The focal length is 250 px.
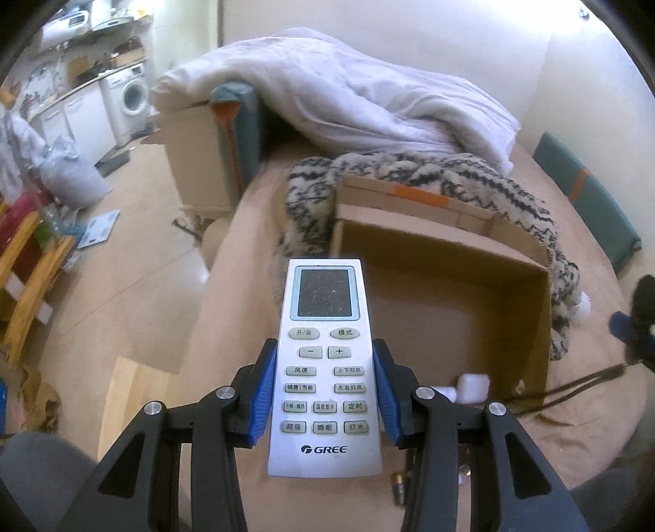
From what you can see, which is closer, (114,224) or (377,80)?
(377,80)

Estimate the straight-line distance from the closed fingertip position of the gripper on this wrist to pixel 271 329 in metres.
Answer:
0.21

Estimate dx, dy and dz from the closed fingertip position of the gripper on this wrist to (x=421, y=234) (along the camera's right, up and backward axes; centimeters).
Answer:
(9.5, 7.9, -10.3)

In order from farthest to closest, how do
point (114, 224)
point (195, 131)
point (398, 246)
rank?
1. point (114, 224)
2. point (195, 131)
3. point (398, 246)

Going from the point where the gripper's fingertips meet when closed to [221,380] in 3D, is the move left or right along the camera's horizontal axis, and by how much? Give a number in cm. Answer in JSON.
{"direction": "left", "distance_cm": 12.8}

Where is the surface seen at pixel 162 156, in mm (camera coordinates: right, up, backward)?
(-1229, 925, -1454)

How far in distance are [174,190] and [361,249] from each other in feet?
4.53

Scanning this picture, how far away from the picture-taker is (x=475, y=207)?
0.39 meters

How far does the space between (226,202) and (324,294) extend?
34.18 inches

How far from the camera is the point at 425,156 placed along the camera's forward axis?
0.45 metres

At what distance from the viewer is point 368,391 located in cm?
9.8

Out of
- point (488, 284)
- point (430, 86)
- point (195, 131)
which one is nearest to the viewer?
point (488, 284)

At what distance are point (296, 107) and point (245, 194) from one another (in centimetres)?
21.7

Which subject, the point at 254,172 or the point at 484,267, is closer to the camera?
the point at 484,267

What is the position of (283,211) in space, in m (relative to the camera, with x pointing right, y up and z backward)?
(-0.077, 0.126, -0.457)

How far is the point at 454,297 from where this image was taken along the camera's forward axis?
0.33 m

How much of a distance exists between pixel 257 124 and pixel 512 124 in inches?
47.03

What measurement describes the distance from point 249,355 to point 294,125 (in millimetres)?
464

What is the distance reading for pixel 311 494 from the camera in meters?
0.21

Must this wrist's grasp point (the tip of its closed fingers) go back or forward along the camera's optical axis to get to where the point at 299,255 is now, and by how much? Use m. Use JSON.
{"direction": "forward", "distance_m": 0.191}

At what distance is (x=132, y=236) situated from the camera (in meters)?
1.00

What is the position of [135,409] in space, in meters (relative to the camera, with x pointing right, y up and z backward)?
(-0.520, -0.359, -0.474)

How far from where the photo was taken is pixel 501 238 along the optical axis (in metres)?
0.36

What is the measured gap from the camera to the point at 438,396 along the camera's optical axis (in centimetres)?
7.3

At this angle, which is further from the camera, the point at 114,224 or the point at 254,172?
the point at 114,224

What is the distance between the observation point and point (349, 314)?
124mm

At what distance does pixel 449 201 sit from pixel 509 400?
338 millimetres
